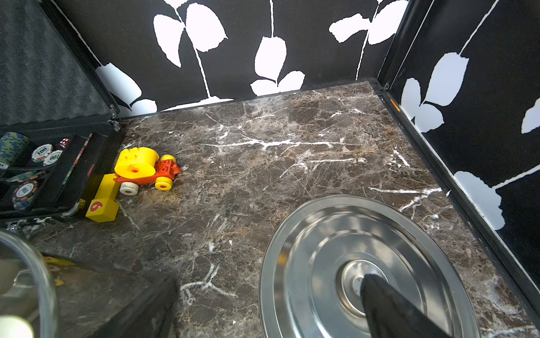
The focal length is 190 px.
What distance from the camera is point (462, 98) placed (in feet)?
1.139

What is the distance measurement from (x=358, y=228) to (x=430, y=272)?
0.098 metres

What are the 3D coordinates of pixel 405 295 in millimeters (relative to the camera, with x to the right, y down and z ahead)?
(170, 140, 231)

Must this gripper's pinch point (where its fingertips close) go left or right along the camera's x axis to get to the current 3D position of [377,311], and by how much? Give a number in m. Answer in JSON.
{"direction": "right", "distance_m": 0.046}

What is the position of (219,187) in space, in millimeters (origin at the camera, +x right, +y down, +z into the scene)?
(-89, 24, 351)

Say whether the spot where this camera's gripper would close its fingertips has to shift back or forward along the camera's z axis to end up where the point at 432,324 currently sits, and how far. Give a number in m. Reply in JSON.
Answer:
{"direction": "back", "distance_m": 0.034}

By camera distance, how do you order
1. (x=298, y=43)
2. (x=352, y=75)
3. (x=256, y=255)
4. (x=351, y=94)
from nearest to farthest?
(x=256, y=255) → (x=298, y=43) → (x=351, y=94) → (x=352, y=75)

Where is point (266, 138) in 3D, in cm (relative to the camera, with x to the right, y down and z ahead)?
(-0.2, -6.9, 40.5)

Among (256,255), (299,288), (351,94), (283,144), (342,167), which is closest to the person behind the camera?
(299,288)

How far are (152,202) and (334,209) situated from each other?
321mm

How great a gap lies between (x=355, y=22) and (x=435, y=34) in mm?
158

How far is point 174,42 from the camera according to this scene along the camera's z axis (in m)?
0.391

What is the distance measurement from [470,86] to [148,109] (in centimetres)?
69.5

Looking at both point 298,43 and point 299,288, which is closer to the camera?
point 299,288

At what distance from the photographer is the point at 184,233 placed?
1.020 feet

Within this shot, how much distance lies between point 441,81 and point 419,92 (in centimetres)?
5.3

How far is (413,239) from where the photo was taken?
27.6cm

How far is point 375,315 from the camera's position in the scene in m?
0.081

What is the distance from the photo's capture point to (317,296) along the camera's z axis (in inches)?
9.47

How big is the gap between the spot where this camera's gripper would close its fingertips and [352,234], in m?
0.223

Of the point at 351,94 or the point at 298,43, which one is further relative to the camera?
the point at 351,94

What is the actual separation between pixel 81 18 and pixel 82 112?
0.552 feet

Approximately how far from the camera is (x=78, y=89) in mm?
377

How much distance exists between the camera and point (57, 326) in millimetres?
110

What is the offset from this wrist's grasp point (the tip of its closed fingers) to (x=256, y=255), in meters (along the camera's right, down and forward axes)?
(-0.017, 0.065, 0.191)

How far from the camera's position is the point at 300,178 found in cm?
34.9

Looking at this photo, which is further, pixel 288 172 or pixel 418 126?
pixel 418 126
